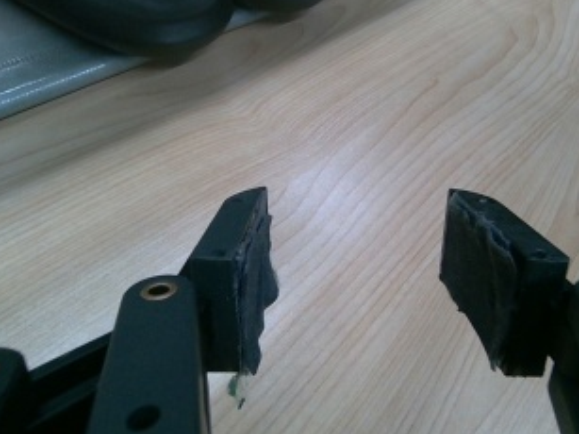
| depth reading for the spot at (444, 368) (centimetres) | 17.7 |
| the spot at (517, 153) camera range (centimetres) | 26.4 |
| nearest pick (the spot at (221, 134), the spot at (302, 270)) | spot at (302, 270) |
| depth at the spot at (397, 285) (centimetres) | 19.3 |
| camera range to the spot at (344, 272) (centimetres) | 19.2 |
